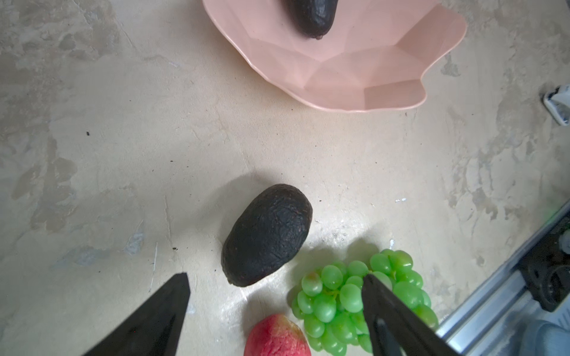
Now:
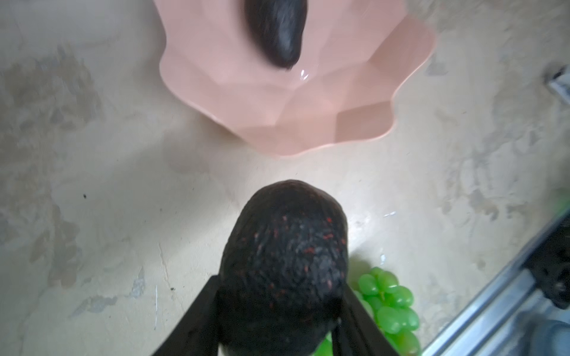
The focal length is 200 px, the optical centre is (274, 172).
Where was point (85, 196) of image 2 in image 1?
[88, 133]
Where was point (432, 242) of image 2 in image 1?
[438, 233]
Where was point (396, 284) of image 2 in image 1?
[411, 263]
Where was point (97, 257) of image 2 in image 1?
[93, 202]
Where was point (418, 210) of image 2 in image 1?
[427, 200]
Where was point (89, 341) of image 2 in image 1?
[71, 297]
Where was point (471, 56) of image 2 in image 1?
[481, 64]
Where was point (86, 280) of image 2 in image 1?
[77, 227]
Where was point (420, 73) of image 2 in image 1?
[436, 71]
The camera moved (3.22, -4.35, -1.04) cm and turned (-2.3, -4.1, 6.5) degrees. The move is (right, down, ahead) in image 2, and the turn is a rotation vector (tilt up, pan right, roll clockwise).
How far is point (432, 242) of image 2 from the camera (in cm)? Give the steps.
Same point in image 1: (438, 233)
Lens distortion: small
Corrected for the turn = (438, 233) rotated by (2.3, 4.1, -6.5) degrees = (468, 207)
Parallax in x = 468 - 432 = 36 px
Pixels from centre = 468 - 274 = 194 px
Depth = (focal length * move right - pixels from centre * move ahead) / parallax = (200 * 3.22 - 194 * (-1.04)) / 36 = (644 - (-201.76)) / 36 = 845.76 / 36 = 23.5 cm
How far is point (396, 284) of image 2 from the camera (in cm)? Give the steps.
Same point in image 1: (411, 263)
Lens distortion: small, but non-square pixels can throw off triangulation
Depth: about 19.0 cm
